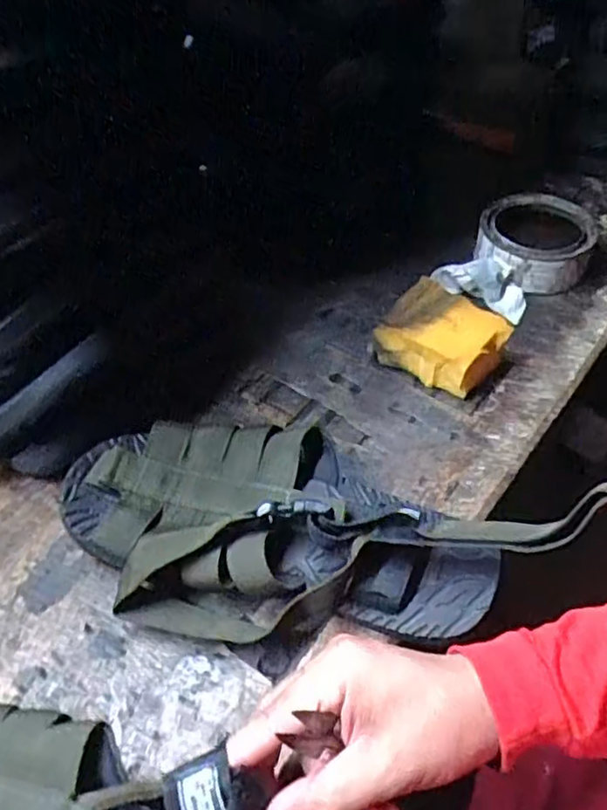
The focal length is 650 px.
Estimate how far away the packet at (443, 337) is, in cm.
53.7
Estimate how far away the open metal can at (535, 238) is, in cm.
62.0
